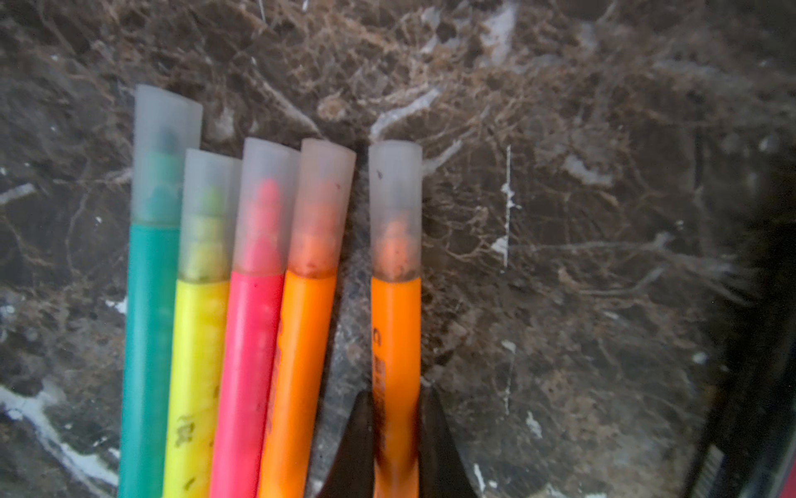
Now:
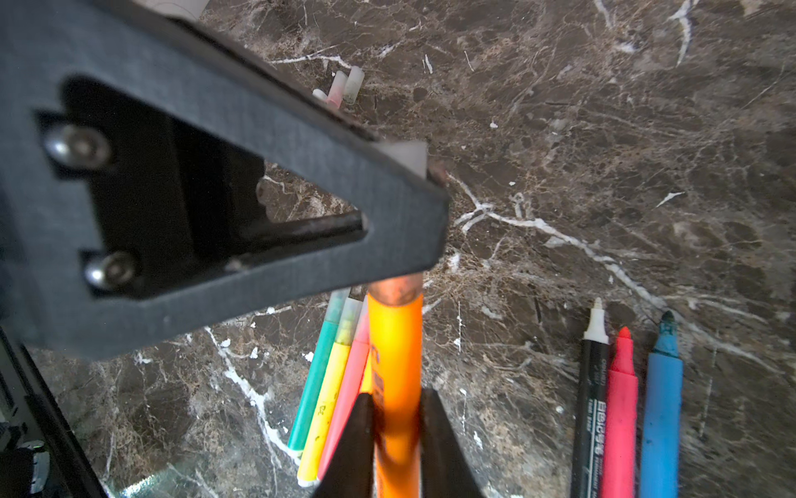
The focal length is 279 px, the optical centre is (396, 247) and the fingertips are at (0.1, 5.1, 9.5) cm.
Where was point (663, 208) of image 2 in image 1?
out of view
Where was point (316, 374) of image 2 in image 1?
[148, 350]
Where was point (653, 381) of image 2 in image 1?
out of view
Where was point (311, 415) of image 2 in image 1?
[163, 441]
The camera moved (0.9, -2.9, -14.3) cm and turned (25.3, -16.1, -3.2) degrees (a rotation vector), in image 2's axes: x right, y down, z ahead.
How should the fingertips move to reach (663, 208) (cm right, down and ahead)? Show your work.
In image 1: out of view, so can't triangulate
Depth ≈ 19.2 cm
Right of the camera ≈ 18.4 cm
Down from the camera ≈ -2.5 cm
From the fingertips = (right, down, depth) - fingertips = (18.4, -2.5, 19.2) - (0.1, 5.1, 9.5) = (18.3, -7.6, 9.7) cm
Is that point where the fingertips would close? no
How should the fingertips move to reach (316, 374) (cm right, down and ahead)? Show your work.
In image 1: (148, 350)
Lens distortion: small
With the camera's turn undone = (148, 350) rotated by (-25.3, 16.1, 3.2) degrees = (211, 470)
Shift in x = 211 - 316 = -105 px
Pixels from centre = 211 - 396 = -185 px
Depth = (focal length * move right - pixels from centre * move ahead) / shift = (279 * 0.9 - (-185) * (-14.3)) / (-105) = (251.1 - 2645.5) / (-105) = -2394.4 / (-105) = 22.8 cm
Right of the camera ≈ -6.6 cm
Down from the camera ≈ 9.7 cm
From the fingertips = (right, down, depth) - fingertips = (-6.6, 9.7, 22.8) - (0.1, 5.1, 9.5) = (-6.7, 4.6, 13.3) cm
Is that point where the fingertips would close? no
